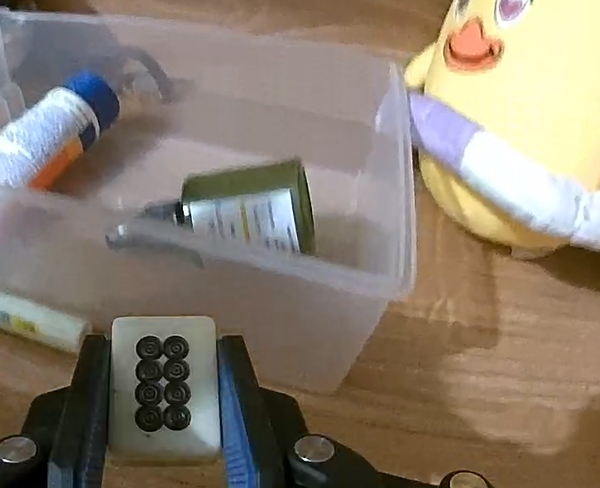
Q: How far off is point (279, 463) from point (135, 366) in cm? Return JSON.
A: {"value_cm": 4.5}
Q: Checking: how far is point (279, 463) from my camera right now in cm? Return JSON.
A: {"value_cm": 7.8}
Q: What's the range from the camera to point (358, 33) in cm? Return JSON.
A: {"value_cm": 34.4}
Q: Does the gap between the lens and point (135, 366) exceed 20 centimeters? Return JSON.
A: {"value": false}
